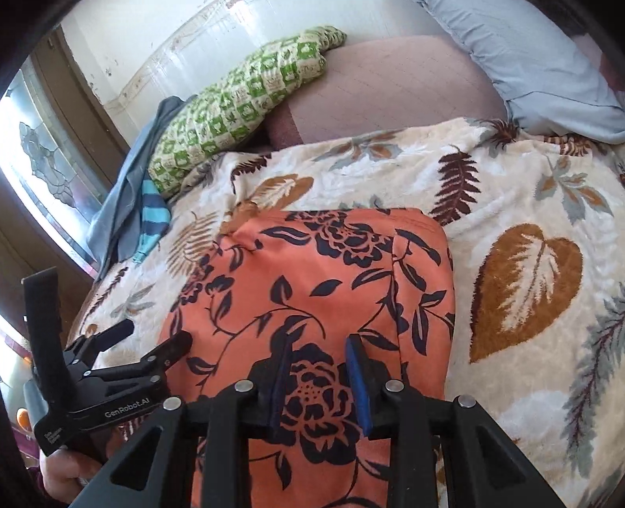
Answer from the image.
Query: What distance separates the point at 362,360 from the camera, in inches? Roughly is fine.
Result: Somewhere near 4 inches.
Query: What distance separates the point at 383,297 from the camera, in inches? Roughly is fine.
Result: Somewhere near 6 inches.
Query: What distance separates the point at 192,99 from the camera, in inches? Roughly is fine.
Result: Somewhere near 22 inches.
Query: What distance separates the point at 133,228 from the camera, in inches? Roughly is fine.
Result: Somewhere near 20 inches.
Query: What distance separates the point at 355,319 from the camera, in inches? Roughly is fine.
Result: Somewhere near 6 inches.
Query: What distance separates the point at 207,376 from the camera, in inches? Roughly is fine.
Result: Somewhere near 6 inches.
